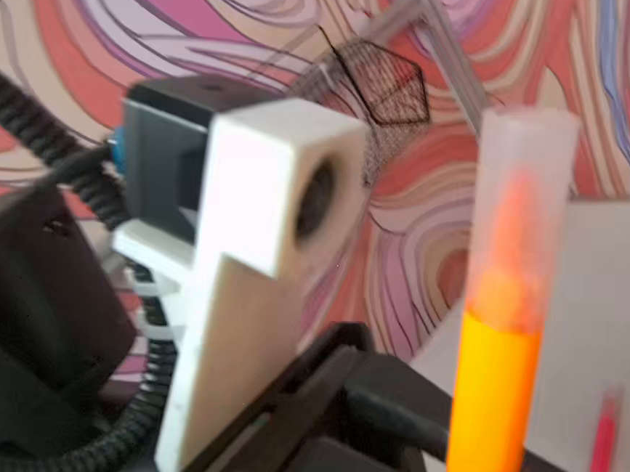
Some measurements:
1. Guess how far the translucent pen cap is from the lens. (in m)
Roughly 0.086 metres.
2. To pick up the translucent pen cap, how wide is it across in m?
My estimate is 0.015 metres.
3. Could you tell me how long the translucent pen cap is in the real world in m?
Maybe 0.037 metres.
